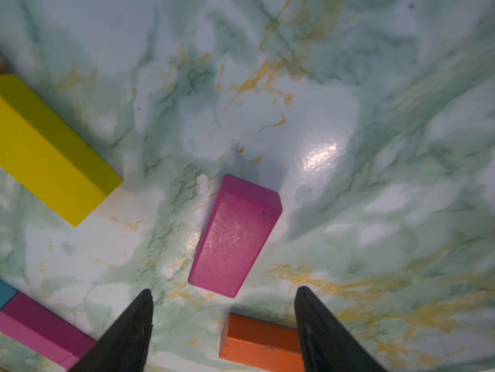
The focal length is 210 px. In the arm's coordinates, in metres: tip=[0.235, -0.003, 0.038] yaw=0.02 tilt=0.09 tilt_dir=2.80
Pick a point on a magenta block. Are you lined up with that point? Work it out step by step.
Magenta block: pixel (247, 208)
Where the gripper would land: (222, 275)
Offset right in the image ≈ 0.011 m
Offset up in the image ≈ 0.039 m
Image right, in the arm's axes = (cos(yaw), sin(yaw)) = (cos(0.02), sin(0.02)) = (1.000, 0.020)
Image up, in the arm's axes = (-sin(yaw), cos(yaw)) = (-0.020, 1.000)
Move = offset right * image right + offset up * image up = 0.011 * (1.000, 0.020) + 0.039 * (-0.020, 1.000) = (0.010, 0.039) m
Target = tip + move = (0.235, -0.003) + (0.010, 0.039) = (0.245, 0.036) m
Distance to move = sqrt(0.010^2 + 0.039^2) = 0.040 m
Lined up (within 0.02 m)? 0.040 >= 0.02, so no
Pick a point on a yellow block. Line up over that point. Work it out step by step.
Yellow block: pixel (8, 123)
Where the gripper would land: (222, 275)
Offset right in the image ≈ -0.087 m
Offset up in the image ≈ 0.072 m
Image right, in the arm's axes = (cos(yaw), sin(yaw)) = (cos(0.02), sin(0.02)) = (1.000, 0.020)
Image up, in the arm's axes = (-sin(yaw), cos(yaw)) = (-0.020, 1.000)
Move = offset right * image right + offset up * image up = -0.087 * (1.000, 0.020) + 0.072 * (-0.020, 1.000) = (-0.088, 0.070) m
Target = tip + move = (0.235, -0.003) + (-0.088, 0.070) = (0.147, 0.067) m
Distance to move = sqrt((-0.088)^2 + 0.070^2) = 0.112 m
Lined up before the move (within 0.02 m)? 0.112 >= 0.02, so no
